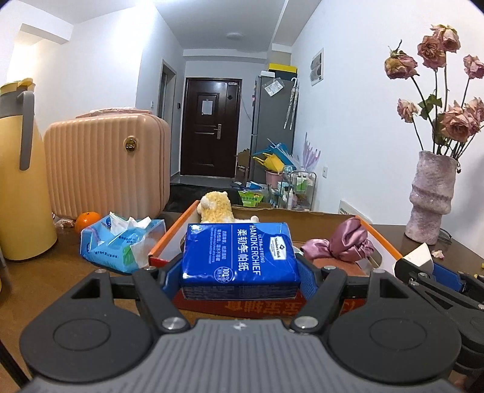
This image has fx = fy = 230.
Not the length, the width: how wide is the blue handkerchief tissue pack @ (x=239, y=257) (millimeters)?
68mm

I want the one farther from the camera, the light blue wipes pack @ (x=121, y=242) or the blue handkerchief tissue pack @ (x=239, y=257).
The light blue wipes pack

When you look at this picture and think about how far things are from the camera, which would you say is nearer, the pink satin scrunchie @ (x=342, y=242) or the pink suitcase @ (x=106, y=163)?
The pink satin scrunchie

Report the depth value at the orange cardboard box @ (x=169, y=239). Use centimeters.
27.7cm

